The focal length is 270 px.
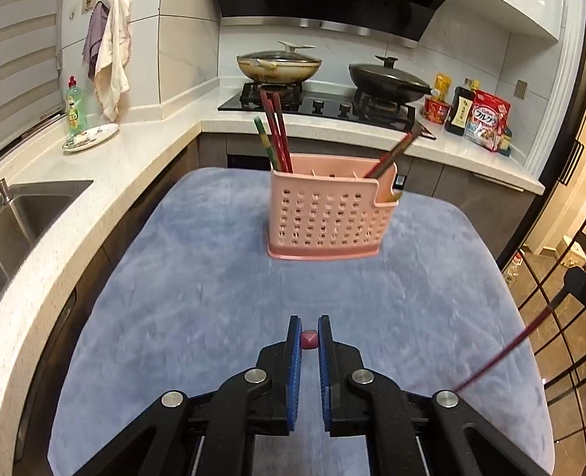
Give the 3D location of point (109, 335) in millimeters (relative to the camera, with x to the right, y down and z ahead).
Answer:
(-242, 121, 279)

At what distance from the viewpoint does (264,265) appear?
15.76 inches

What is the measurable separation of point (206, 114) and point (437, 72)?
110.6 centimetres

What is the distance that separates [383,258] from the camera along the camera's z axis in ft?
1.429

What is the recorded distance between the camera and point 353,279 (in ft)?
1.294

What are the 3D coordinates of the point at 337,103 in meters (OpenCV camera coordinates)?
(0.169, -0.531, 0.971)

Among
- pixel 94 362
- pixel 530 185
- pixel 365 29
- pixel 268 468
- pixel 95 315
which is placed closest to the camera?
pixel 268 468

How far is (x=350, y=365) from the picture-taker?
83mm

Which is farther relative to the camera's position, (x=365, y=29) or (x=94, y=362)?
(x=365, y=29)

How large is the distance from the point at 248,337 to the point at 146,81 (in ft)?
2.652

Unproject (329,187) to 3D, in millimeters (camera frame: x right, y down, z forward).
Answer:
(46, -63, 333)

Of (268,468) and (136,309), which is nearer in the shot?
(268,468)

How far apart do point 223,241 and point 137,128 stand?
0.573 meters

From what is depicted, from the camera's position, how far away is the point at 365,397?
6.8 centimetres

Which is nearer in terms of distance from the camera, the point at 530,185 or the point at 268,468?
the point at 268,468

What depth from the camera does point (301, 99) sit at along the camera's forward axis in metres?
0.943

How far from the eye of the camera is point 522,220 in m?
0.888

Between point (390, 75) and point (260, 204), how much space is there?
674 millimetres

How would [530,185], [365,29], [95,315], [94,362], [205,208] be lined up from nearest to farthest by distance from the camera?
[94,362] → [95,315] → [205,208] → [530,185] → [365,29]

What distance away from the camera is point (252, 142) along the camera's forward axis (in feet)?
2.609

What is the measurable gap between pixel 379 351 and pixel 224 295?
8.47 inches

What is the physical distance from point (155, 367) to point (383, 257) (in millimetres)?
378

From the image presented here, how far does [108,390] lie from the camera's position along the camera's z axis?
0.225m
